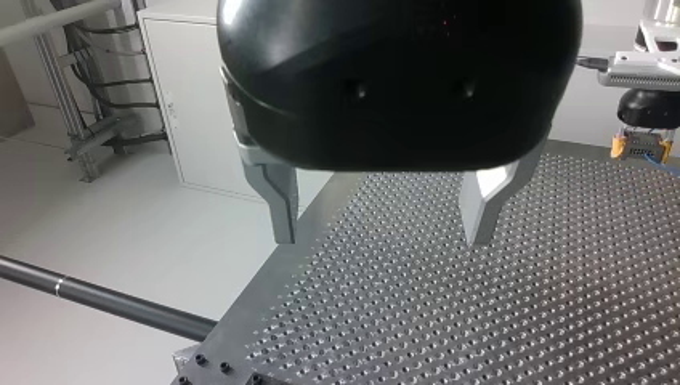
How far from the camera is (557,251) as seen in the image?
0.67m

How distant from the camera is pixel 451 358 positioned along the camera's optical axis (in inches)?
20.63

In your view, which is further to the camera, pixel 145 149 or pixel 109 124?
pixel 145 149

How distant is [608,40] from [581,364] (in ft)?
3.47

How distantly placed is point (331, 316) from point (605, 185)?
20.81 inches

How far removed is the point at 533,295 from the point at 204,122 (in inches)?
60.91

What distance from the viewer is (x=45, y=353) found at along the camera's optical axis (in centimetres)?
144.9

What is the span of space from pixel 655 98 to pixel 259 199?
1623 millimetres

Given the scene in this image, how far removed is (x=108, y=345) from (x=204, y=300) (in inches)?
11.85

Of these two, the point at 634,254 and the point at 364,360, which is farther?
the point at 634,254

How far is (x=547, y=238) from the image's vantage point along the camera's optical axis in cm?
69.4

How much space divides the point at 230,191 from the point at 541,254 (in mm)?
1565

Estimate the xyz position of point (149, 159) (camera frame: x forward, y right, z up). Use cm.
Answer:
(232.6, -93.0, 22.9)

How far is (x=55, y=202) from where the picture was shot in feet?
6.71

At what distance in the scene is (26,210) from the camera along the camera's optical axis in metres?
2.01

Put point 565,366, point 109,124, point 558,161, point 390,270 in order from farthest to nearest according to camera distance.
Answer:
point 109,124 > point 558,161 > point 390,270 > point 565,366

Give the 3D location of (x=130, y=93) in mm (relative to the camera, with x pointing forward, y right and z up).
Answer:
(2154, -945, 501)

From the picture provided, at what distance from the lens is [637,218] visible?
2.386ft

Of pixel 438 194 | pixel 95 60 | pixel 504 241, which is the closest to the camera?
pixel 504 241

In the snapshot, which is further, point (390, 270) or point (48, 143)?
point (48, 143)

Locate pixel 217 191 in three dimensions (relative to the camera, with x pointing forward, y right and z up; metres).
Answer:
(2.053, -0.540, 0.067)

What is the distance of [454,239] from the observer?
69.1 centimetres

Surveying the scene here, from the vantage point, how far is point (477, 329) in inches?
21.95
